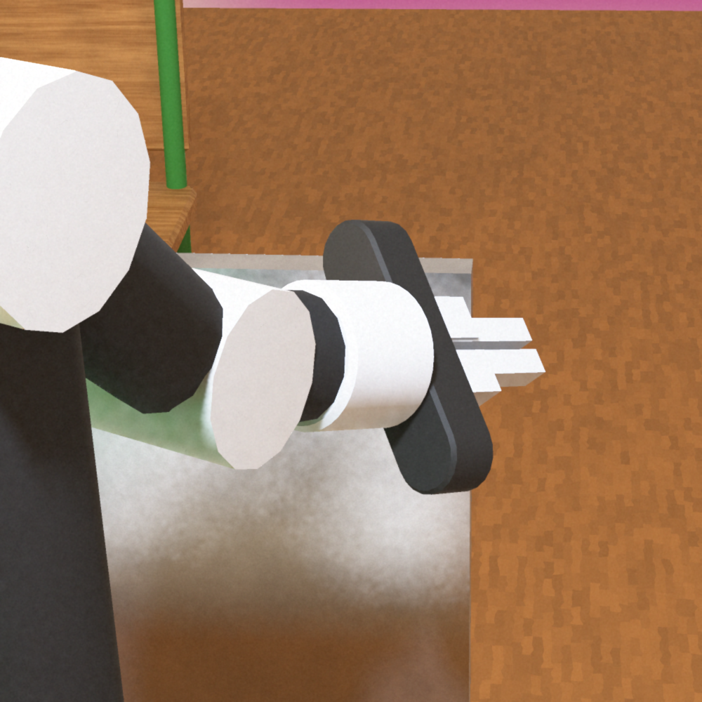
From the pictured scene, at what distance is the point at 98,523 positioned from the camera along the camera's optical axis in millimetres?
650

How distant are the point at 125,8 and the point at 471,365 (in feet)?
5.303

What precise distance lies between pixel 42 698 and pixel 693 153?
11.339ft

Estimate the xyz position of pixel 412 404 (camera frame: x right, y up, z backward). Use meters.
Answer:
(0.029, -0.025, -0.896)

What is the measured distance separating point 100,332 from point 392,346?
22.8cm

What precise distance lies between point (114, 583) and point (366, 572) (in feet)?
0.487

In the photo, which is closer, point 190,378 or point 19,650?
point 19,650

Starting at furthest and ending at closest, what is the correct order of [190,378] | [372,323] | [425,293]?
1. [425,293]
2. [372,323]
3. [190,378]

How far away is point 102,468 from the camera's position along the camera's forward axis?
1067 mm

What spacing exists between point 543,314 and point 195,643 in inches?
86.34

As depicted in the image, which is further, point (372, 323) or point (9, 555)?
point (372, 323)

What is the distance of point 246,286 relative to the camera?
31.68 inches

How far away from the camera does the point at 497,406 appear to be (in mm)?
2949

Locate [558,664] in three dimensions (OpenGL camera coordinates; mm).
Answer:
(255, -386, -2325)

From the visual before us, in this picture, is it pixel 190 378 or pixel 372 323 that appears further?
pixel 372 323

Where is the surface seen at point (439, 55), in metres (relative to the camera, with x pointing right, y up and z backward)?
(0.216, 0.723, -4.632)

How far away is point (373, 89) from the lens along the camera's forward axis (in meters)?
4.403

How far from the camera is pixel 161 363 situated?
73.4 centimetres

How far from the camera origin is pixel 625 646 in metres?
2.356

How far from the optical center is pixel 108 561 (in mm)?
1094

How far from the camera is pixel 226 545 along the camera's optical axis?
1.081 meters

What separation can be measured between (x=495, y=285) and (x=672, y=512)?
82.4 centimetres

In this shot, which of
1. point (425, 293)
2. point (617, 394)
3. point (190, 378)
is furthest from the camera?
point (617, 394)
